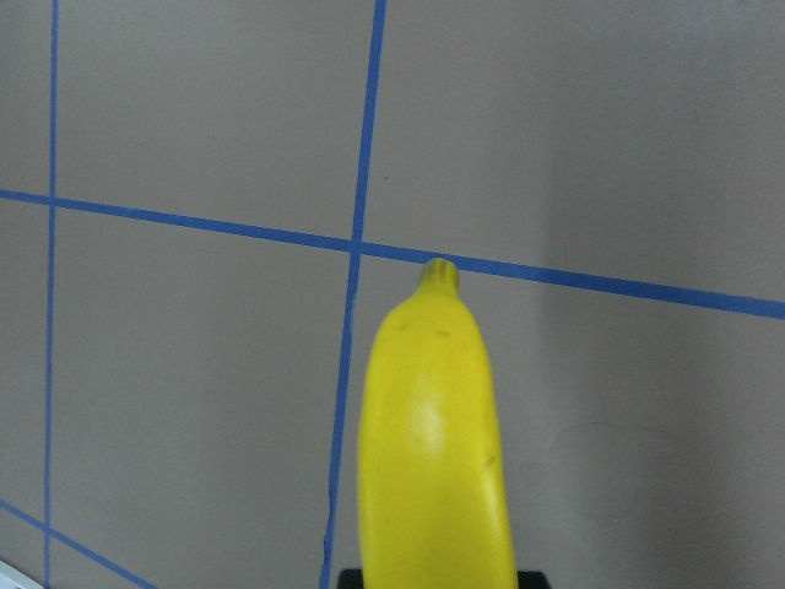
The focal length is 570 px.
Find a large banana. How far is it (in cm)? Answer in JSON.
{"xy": [434, 522], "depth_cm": 12.6}
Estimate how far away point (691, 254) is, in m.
0.349
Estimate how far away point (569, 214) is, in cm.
37.9
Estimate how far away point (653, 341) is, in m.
0.363
